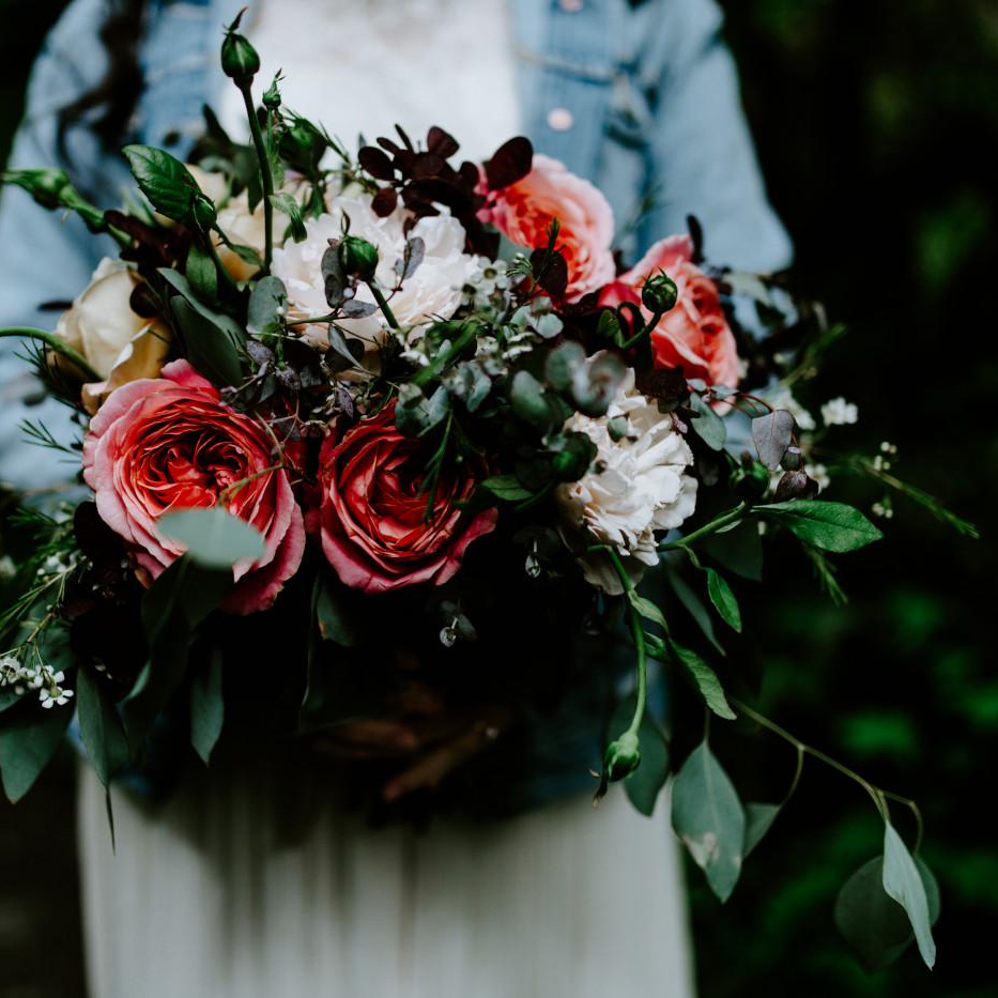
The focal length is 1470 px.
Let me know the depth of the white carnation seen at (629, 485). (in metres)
Roughly 0.576 m
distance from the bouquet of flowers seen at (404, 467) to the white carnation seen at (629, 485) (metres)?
Roughly 0.090 m
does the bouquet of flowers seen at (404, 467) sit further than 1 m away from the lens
Nope
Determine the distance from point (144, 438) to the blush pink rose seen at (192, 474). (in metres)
Roughly 0.025 m
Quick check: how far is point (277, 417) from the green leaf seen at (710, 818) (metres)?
Roughly 0.265 m
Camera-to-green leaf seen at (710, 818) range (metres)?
Roughly 0.657 m
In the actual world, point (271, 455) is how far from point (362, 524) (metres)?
Roughly 0.046 m
